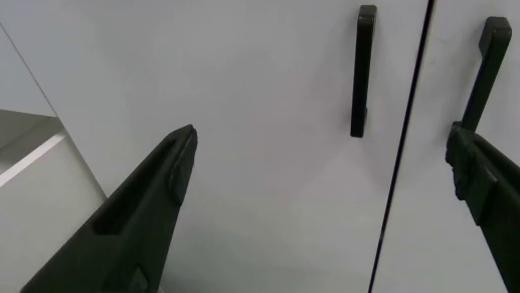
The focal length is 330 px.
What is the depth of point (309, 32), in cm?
24.9
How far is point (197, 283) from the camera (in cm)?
55.8
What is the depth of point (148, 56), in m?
0.302
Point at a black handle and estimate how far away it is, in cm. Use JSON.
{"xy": [366, 21], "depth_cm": 21.5}
